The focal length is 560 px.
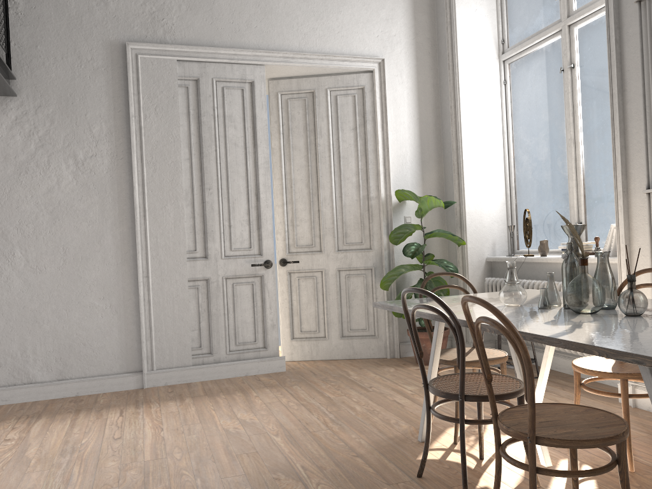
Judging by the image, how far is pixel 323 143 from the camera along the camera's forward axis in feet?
18.3

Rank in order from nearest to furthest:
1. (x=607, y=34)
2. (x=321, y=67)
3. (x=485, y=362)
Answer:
1. (x=485, y=362)
2. (x=607, y=34)
3. (x=321, y=67)

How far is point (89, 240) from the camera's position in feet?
15.4

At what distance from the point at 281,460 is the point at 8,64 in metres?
3.69

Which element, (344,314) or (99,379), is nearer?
(99,379)

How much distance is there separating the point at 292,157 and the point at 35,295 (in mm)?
2610

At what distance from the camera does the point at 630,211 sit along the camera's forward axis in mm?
3575

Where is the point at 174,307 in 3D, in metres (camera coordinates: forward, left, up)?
(4.90, 1.31, -0.50)

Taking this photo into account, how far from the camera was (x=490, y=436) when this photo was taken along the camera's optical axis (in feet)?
10.5

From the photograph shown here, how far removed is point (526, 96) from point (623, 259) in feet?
7.17

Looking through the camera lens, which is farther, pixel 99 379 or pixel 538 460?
pixel 99 379

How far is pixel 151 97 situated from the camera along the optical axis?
4858mm

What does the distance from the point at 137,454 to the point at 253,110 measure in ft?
10.4

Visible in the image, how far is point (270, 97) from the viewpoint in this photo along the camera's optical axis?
5.61 m

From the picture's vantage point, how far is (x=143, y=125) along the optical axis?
484cm

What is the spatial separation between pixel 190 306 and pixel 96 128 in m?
1.70

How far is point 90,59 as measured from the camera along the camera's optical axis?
4.71 metres

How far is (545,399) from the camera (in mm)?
3863

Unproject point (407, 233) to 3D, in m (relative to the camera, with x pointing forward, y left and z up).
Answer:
(5.35, -0.77, 0.15)

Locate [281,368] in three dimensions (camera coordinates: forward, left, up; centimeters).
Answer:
(516, 40, -109)

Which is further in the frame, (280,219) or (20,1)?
(280,219)

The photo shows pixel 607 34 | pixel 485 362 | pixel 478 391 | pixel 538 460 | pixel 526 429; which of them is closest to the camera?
pixel 526 429

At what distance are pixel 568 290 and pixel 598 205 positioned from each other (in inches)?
96.2
